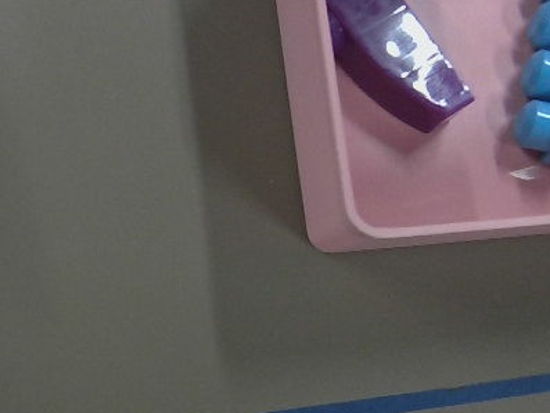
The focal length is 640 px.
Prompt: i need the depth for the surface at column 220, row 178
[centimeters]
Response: 36.3 cm.

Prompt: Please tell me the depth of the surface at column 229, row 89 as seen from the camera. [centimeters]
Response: Estimated at 37.6 cm.

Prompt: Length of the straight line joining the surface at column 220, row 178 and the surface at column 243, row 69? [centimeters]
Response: Looks like 6.6 cm.

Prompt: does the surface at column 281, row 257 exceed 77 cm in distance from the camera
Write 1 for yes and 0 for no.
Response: 0

